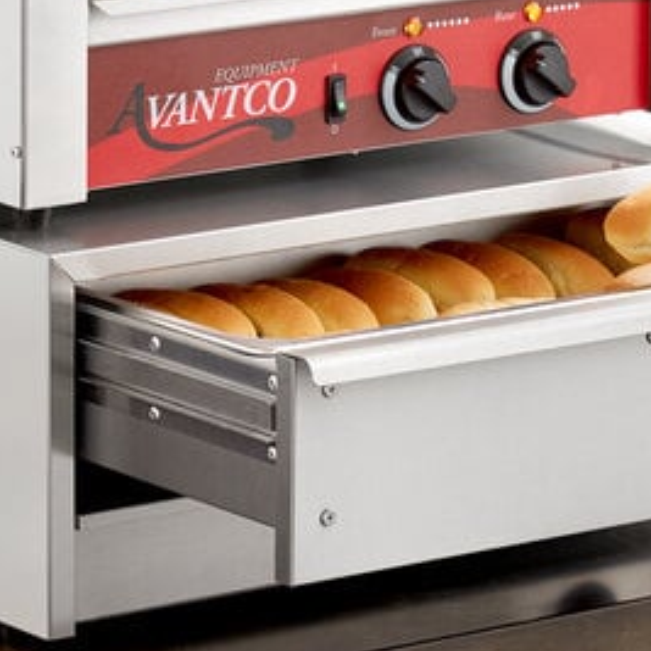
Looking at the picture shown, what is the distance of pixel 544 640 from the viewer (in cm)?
323

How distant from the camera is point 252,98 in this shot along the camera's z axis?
330 cm

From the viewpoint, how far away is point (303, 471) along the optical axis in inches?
118

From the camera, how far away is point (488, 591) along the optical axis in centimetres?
332

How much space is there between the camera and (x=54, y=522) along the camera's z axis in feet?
10.3

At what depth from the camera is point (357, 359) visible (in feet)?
9.81

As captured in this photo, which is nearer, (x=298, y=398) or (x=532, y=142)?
(x=298, y=398)

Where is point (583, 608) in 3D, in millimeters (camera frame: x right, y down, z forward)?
(169, 185, 3268)

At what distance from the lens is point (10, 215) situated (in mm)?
3242

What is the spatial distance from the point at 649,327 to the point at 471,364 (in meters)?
0.16

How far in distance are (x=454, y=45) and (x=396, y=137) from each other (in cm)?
8

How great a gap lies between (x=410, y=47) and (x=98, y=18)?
32 cm

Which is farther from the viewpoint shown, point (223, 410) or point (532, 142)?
point (532, 142)

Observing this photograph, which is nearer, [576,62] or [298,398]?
[298,398]

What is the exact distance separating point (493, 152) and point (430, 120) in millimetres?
184

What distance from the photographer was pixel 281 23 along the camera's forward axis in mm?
3290

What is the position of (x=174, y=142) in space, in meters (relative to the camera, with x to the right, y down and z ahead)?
(-0.10, -0.12, 3.25)

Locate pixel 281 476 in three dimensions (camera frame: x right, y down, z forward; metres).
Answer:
(-0.03, 0.09, 2.99)

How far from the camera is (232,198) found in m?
3.36

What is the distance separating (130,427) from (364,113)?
39 centimetres

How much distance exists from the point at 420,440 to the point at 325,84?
13.8 inches
